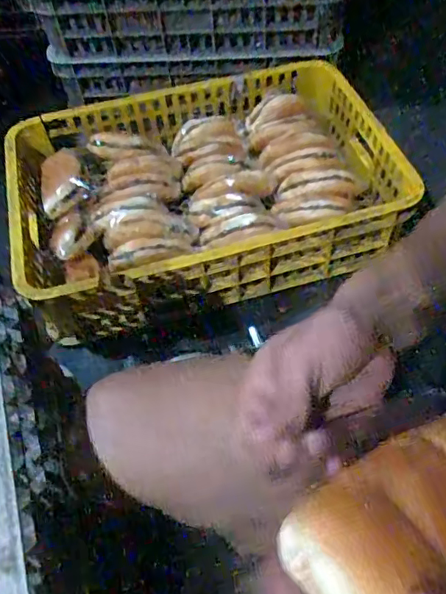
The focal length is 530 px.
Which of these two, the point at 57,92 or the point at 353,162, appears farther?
the point at 57,92

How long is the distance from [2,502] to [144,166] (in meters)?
0.777

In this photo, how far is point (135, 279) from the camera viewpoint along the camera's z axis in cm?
76.9

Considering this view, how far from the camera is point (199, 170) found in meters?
0.978

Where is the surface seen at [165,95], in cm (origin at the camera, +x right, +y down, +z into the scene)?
(-11.5, -40.1, 105.6)

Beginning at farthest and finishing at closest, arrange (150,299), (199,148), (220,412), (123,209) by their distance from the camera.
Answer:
(199,148) > (123,209) > (150,299) > (220,412)

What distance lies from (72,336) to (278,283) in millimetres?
338

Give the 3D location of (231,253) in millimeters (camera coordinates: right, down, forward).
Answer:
(12, -63, 778)

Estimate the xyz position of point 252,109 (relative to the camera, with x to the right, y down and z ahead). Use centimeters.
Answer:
(6.1, -38.2, 107.6)

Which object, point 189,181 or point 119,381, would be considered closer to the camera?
point 119,381

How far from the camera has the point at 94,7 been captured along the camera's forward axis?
3.449 feet

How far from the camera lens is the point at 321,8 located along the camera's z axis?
1026 mm

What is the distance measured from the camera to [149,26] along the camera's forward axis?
107.0cm

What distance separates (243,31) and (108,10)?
0.274 metres

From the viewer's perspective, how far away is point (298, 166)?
96.1 centimetres

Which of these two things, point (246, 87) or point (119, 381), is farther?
point (246, 87)

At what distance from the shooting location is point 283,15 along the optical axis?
3.460 ft

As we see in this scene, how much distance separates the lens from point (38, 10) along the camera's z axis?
3.306ft

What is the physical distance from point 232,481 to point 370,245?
569 millimetres

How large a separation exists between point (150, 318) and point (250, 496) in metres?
0.495

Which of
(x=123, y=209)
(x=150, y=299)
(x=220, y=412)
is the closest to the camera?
(x=220, y=412)

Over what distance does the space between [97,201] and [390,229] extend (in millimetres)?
498

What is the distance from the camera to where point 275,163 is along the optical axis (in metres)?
0.977
